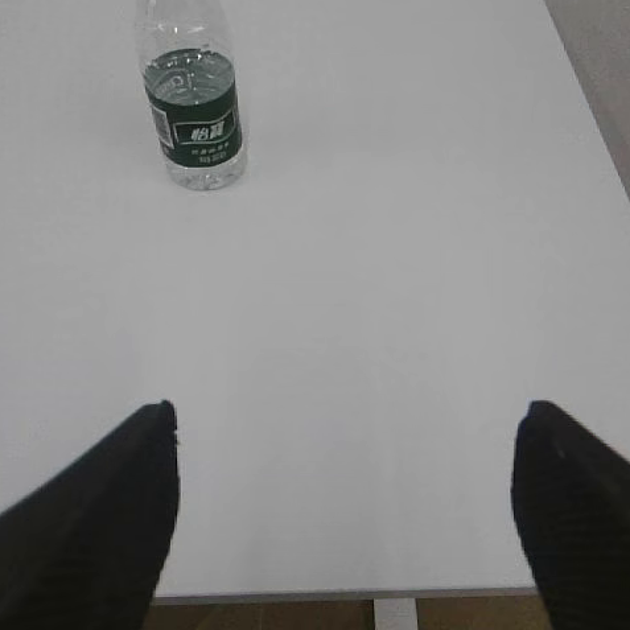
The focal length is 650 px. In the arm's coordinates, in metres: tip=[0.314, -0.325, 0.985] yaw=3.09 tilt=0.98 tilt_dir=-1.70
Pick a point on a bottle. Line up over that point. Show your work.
Bottle: at (180, 29)
Spot straight below the gripper: (282, 587)
Offset right in the picture ≈ -0.075 m
Offset up in the picture ≈ 0.300 m
Picture right, in the arm's axes = (cos(yaw), sin(yaw)) = (cos(3.09), sin(3.09)) = (-0.999, 0.052)
Picture up, in the arm's axes = (-sin(yaw), cos(yaw)) = (-0.052, -0.999)
Move = offset right × picture right + offset up × picture up = -0.075 × (-0.999, 0.052) + 0.300 × (-0.052, -0.999) = (0.059, -0.304) m
New position = tip + move = (0.314, -0.325) + (0.059, -0.304) = (0.373, -0.629) m
Distance to move = √(0.059² + (-0.304)²) = 0.310 m
Lined up before moving (within 0.02 m)? 0.310 ≥ 0.02, so no
